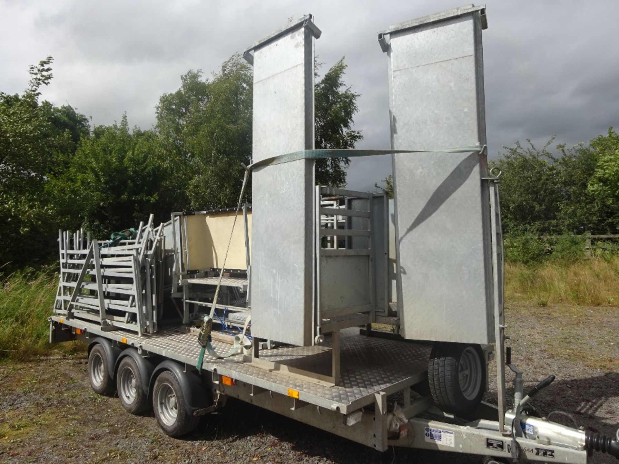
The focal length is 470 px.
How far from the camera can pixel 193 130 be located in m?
18.9

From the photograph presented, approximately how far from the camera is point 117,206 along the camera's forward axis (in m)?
17.3

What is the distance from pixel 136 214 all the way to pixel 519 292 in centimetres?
1326

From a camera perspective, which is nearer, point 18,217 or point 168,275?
point 168,275

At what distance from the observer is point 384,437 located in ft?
11.3

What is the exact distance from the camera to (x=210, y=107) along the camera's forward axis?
17.3 metres

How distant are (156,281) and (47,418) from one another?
2068 mm

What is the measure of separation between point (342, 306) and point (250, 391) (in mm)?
1161

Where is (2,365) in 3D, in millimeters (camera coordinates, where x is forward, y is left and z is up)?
(8094, 5257, -2285)

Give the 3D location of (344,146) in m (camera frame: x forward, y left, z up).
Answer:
(16.58, -1.24, 3.00)

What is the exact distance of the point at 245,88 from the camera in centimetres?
1761

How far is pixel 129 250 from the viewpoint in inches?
241

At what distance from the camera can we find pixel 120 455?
4.64m

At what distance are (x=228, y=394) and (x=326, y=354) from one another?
1056 mm

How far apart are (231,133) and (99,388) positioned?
448 inches

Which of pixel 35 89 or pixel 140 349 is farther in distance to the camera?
pixel 35 89

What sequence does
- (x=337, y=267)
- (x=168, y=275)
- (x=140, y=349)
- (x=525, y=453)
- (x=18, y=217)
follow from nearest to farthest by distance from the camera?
(x=525, y=453), (x=337, y=267), (x=140, y=349), (x=168, y=275), (x=18, y=217)

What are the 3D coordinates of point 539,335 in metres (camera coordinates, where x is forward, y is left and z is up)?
(9.23, -4.49, -2.02)

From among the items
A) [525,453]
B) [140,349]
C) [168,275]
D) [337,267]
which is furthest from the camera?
[168,275]

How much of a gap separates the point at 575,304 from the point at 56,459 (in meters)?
12.0

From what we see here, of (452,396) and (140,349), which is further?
(140,349)

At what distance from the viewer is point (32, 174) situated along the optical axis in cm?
1466

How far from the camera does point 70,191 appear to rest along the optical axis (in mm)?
15555
